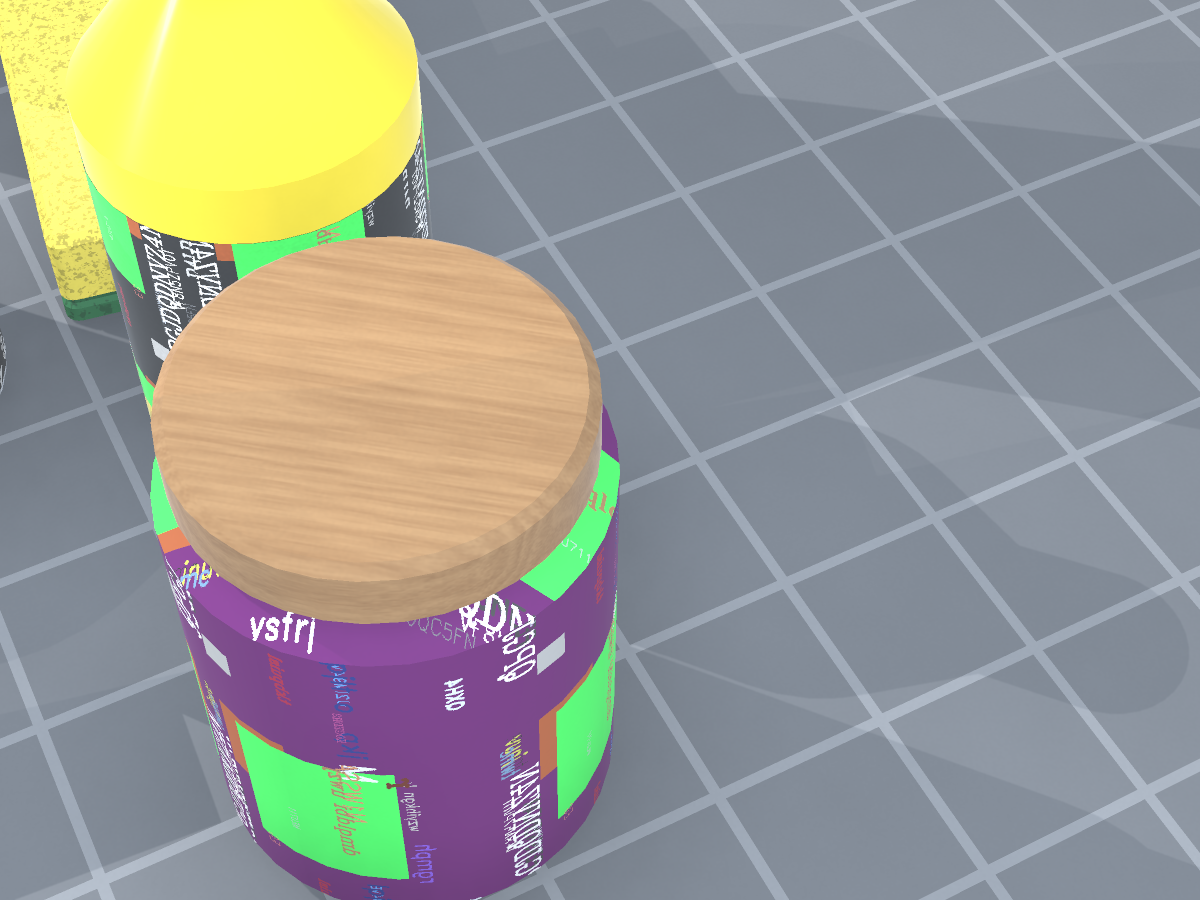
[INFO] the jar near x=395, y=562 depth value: 28.8 cm
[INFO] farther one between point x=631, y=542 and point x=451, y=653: point x=631, y=542
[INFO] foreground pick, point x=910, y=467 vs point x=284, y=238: point x=284, y=238
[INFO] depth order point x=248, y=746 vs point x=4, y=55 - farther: point x=4, y=55
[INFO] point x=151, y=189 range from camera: 36.0 cm
